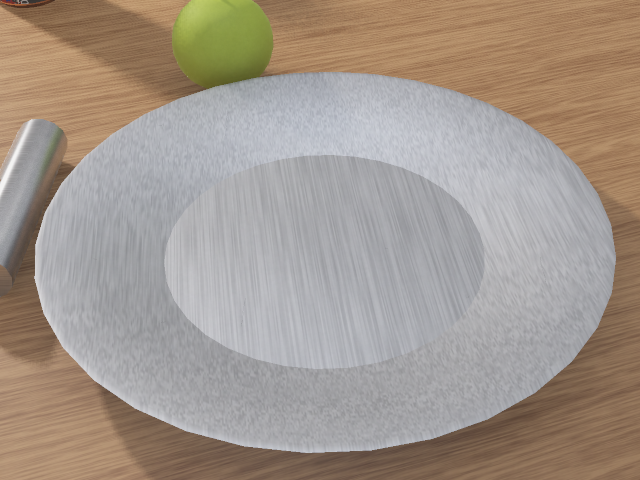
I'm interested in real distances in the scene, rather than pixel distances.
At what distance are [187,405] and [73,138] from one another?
22.9cm

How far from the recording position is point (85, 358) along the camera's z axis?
0.373 m

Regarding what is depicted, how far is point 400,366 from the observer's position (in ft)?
1.276

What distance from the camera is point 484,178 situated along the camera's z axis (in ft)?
1.577

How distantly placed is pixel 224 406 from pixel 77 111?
0.260 m

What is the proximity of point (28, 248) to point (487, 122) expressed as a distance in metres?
0.248

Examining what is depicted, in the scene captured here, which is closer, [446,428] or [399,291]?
[446,428]

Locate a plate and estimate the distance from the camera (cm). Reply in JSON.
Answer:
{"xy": [325, 262], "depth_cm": 44.2}

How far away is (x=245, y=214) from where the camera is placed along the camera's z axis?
1.541 ft

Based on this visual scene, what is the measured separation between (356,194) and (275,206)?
4.3 centimetres

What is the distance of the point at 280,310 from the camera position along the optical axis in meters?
0.418

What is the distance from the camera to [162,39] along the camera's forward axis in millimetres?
616

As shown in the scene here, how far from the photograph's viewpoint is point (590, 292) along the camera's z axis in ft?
1.313

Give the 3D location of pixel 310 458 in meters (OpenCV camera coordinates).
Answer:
(-0.004, 0.085, 0.362)

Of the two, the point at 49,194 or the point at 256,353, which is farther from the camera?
the point at 49,194

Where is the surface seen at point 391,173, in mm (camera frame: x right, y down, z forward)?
(38, -35, 494)

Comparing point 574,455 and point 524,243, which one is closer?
point 574,455

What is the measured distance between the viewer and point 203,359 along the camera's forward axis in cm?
39.1
